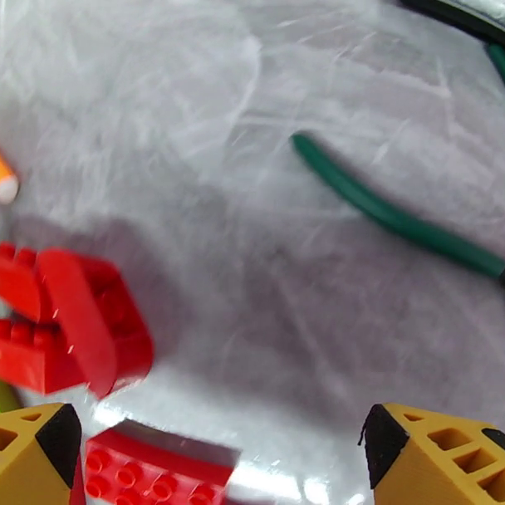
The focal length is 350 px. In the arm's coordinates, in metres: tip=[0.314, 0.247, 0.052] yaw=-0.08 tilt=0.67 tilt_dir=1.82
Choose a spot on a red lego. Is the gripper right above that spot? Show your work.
Red lego: at (128, 470)
Spot straight below the gripper: (252, 392)
Offset right in the picture ≈ -0.046 m
Offset up in the picture ≈ -0.035 m
Picture right, in the arm's axes = (cos(yaw), sin(yaw)) = (cos(-0.08), sin(-0.08)) = (0.997, -0.080)
Picture up, in the arm's axes = (-sin(yaw), cos(yaw)) = (0.080, 0.997)
Move = offset right × picture right + offset up × picture up = -0.046 × (0.997, -0.080) + (-0.035) × (0.080, 0.997) = (-0.049, -0.031) m
Target = tip + move = (0.314, 0.247) + (-0.049, -0.031) = (0.265, 0.216) m
Distance to move = √((-0.049)² + (-0.031)²) = 0.058 m
Lined up (within 0.02 m)? 0.058 ≥ 0.02, so no
